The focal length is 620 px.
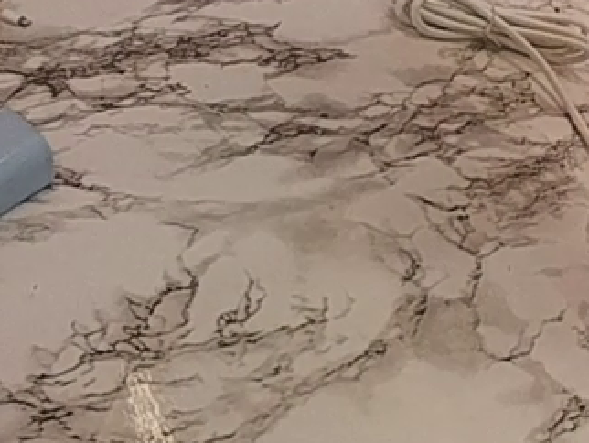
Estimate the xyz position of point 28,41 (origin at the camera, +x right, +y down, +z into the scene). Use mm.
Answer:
(-164, -112, 348)

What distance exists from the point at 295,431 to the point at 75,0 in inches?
12.71

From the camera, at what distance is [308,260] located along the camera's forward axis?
0.271m

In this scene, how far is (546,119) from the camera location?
1.340ft

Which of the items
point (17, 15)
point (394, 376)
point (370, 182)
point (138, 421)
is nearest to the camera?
point (138, 421)

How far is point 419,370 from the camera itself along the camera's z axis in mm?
242

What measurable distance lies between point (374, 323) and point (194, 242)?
84 millimetres

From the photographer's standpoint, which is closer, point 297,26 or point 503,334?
point 503,334

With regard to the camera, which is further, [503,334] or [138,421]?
[503,334]

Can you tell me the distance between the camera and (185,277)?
9.93 inches

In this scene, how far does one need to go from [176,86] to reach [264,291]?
5.75 inches

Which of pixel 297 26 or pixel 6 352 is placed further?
pixel 297 26

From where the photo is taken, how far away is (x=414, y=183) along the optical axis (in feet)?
1.059

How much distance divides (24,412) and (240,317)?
0.092 metres

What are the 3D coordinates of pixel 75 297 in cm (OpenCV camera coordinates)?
(-8.7, 2.8, 23.5)

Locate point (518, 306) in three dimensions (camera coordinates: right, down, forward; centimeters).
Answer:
(10.6, 3.9, 27.7)

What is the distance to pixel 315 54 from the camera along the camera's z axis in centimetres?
39.4

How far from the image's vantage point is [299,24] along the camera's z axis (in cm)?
41.9

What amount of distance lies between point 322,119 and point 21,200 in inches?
6.62

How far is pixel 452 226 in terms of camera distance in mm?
307

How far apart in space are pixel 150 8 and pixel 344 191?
0.200m

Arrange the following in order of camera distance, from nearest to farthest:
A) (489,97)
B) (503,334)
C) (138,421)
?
(138,421)
(503,334)
(489,97)

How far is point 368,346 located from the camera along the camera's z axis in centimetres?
24.6
